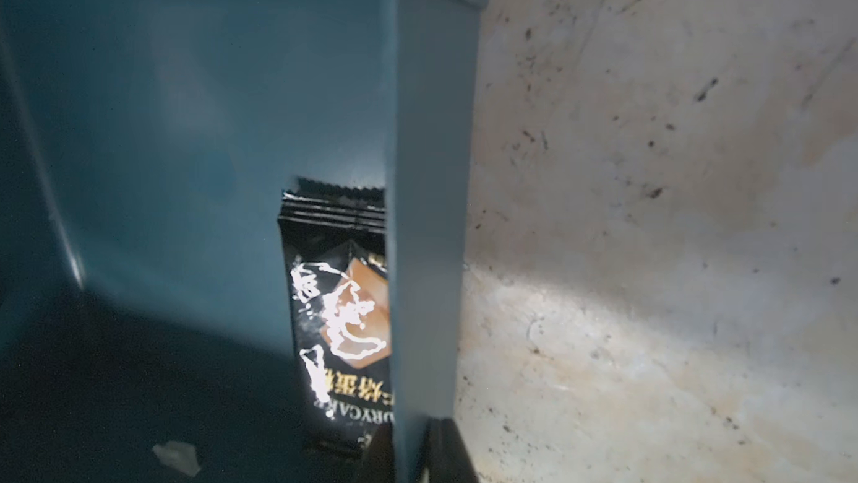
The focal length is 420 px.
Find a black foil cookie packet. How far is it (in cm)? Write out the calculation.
Pixel: (329, 220)
Opposite edges: (329, 185), (344, 452)
Apparent span = √((344 - 329)² + (452 - 185)²) = 267 px
Physical span ≈ 8.2 cm
Distance from the camera = focal length × physical span / apparent span = 420 × 8.2 / 267 = 12.9 cm
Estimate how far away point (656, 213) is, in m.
0.10
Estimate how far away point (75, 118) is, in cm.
15.0
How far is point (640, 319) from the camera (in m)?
0.11
